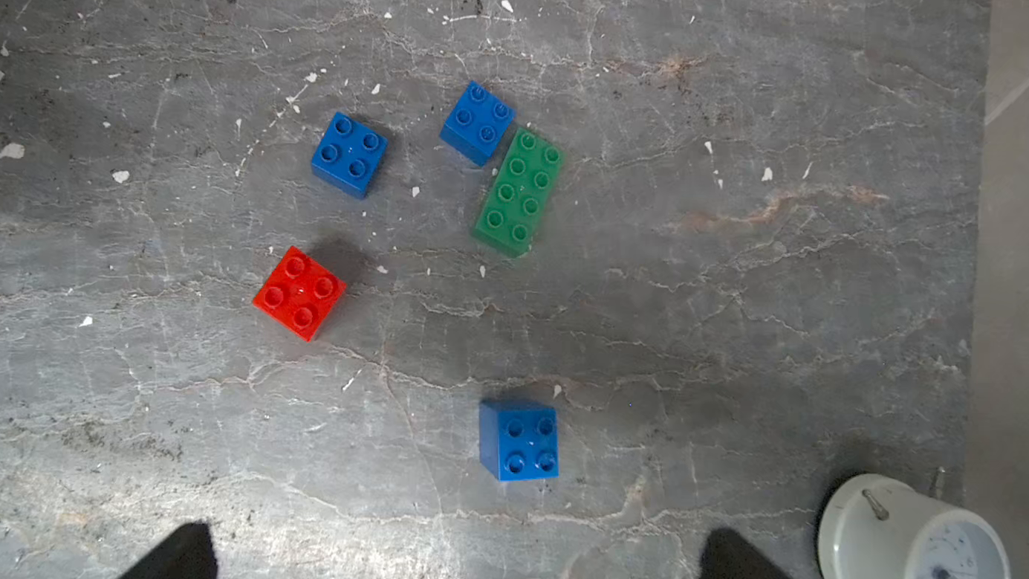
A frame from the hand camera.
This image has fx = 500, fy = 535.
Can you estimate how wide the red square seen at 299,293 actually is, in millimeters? 32 millimeters.
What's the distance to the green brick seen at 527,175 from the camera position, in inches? 11.4 inches.
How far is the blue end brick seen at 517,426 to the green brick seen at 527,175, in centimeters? 13.0 centimeters.
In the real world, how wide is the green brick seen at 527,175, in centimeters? 3.1 centimeters.
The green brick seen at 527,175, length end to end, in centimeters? 6.7 centimeters.
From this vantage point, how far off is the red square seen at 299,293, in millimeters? 240 millimeters.
